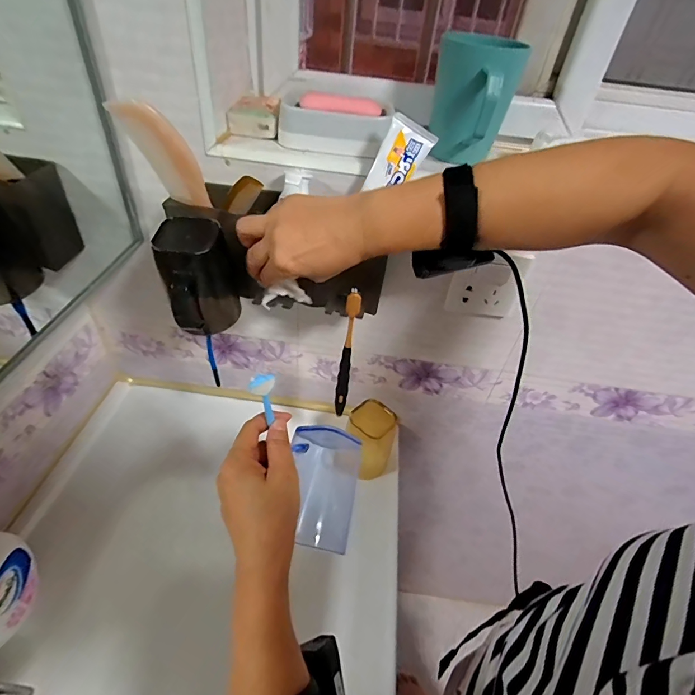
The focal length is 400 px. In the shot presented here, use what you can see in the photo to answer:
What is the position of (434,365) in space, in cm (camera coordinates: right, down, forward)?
(12.8, 2.6, 58.9)

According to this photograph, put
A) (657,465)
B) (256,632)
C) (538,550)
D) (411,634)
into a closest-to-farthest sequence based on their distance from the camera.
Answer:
(256,632), (657,465), (538,550), (411,634)

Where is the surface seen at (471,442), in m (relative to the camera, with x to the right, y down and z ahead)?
(0.216, 0.165, 0.697)

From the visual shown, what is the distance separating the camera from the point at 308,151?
0.433 metres

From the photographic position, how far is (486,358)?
1.872 ft

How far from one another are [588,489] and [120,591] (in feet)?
2.552

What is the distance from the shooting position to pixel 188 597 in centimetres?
53.5

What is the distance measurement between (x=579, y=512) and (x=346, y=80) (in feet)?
2.828

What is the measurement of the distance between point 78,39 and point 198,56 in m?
0.107

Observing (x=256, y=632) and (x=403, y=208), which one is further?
(x=403, y=208)

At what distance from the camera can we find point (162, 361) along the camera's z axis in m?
0.636

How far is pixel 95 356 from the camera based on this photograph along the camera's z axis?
609 mm

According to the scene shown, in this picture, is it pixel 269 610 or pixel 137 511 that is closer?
pixel 269 610

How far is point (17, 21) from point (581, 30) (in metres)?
0.567

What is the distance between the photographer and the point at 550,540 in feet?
2.916

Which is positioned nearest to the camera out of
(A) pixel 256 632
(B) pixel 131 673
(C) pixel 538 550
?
(A) pixel 256 632

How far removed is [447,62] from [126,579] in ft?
2.292

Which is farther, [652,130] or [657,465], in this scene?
[657,465]

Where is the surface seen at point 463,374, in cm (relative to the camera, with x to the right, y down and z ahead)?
(17.3, 4.1, 59.8)

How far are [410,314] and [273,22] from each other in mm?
368

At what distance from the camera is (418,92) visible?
0.471 m

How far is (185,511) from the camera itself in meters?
0.567

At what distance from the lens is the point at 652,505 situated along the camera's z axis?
30.29 inches
